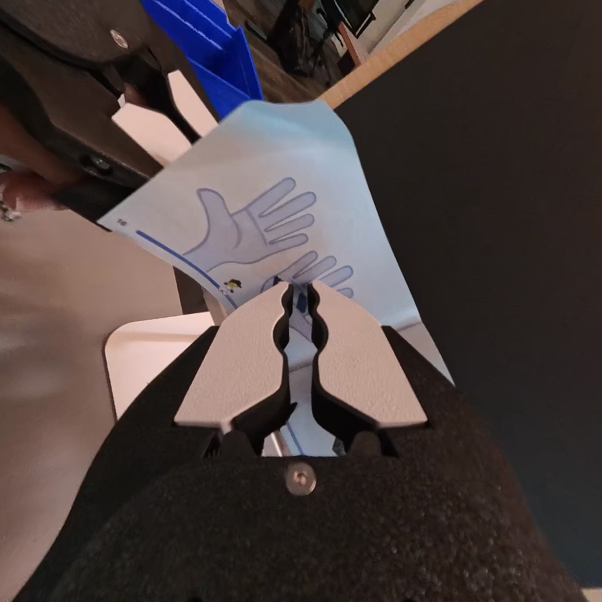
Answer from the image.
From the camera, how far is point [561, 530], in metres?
Relative to the camera, point [561, 530] sits at a depth of 0.12 metres.

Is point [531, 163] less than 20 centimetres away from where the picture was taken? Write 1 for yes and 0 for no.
1

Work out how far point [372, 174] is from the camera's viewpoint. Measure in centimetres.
From where the picture was taken, point [372, 174] is about 15 centimetres away.

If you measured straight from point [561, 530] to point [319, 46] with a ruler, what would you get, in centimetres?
A straight line from point [561, 530] to point [319, 46] would be 432 centimetres long.

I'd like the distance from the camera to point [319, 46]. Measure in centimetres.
Along the camera's viewing axis, point [319, 46] is 304 centimetres out.

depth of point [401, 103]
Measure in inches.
In camera coordinates, point [401, 103] has a depth of 6 inches.

